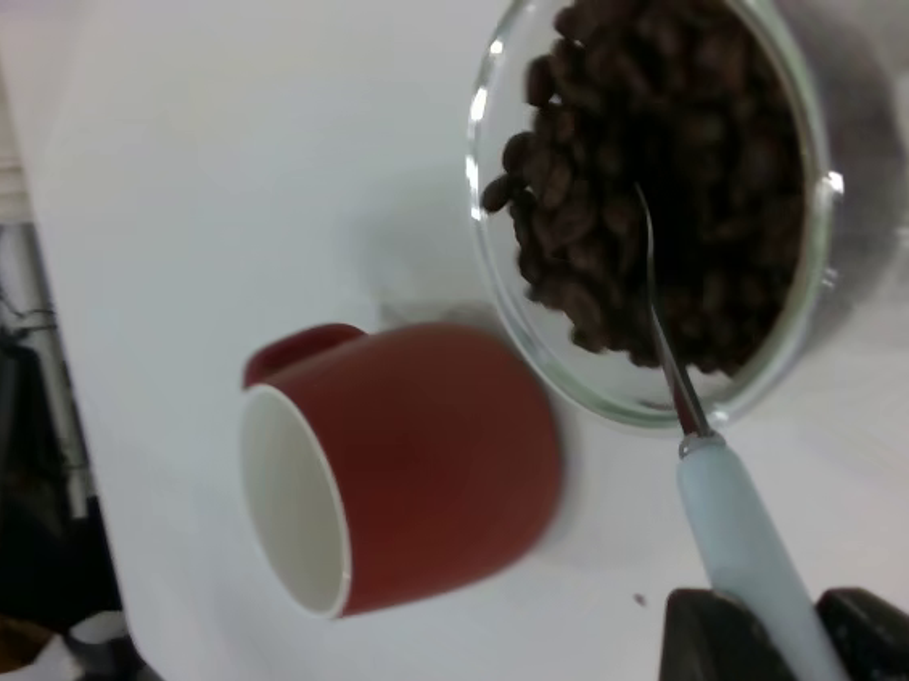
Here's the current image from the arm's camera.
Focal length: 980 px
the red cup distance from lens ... 29.2 centimetres
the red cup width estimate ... 11.1 centimetres
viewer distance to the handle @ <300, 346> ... 37.6 centimetres
